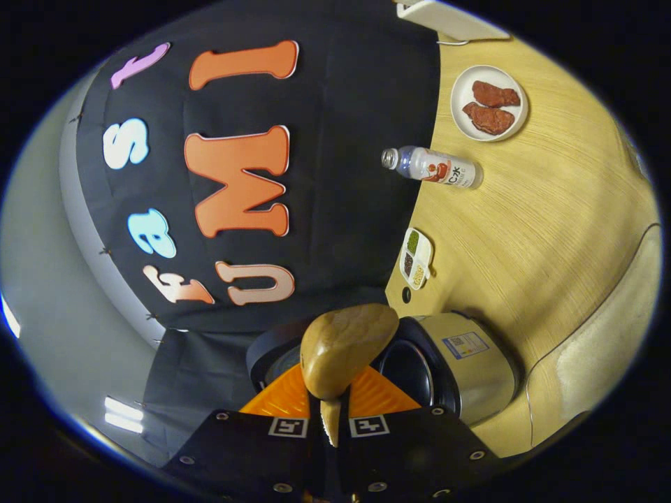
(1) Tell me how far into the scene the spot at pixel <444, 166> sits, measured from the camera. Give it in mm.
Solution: Its depth is about 321 mm.
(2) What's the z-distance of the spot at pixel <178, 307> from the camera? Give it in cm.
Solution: The depth is 86.7 cm.
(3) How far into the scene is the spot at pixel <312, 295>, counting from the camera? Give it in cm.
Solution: Estimated at 90.5 cm.
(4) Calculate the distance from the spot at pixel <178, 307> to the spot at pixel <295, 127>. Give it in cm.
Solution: Somewhere around 102.0 cm.
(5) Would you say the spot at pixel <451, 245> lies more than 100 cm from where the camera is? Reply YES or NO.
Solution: NO
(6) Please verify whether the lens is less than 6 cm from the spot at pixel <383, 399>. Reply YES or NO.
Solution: NO
